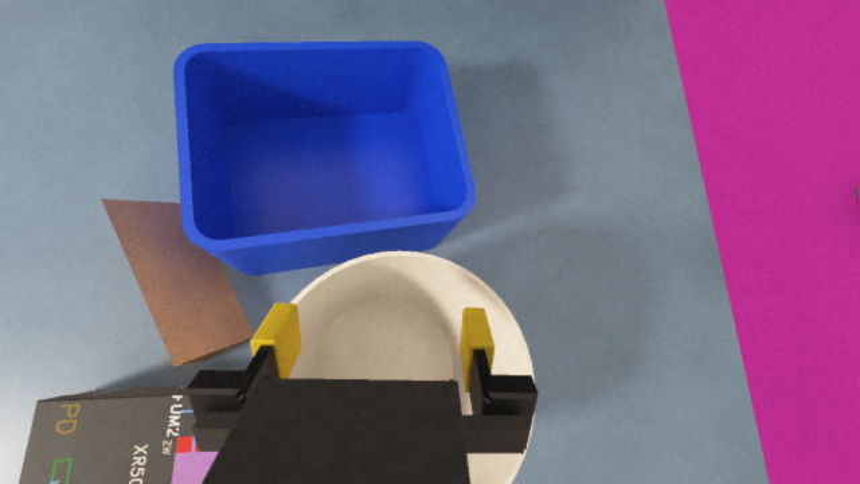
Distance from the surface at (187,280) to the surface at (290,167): 0.119 m
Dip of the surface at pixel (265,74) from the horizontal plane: 90°
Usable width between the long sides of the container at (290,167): 0.129 m
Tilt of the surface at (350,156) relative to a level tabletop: 0°
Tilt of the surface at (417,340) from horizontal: 0°
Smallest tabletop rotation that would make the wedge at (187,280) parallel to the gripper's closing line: 60°
